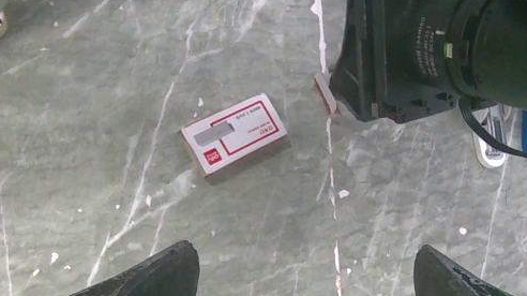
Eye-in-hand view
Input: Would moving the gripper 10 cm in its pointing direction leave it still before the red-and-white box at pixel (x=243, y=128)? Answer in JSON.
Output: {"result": true}
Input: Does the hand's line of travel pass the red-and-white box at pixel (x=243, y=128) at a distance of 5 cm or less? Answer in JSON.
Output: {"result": false}
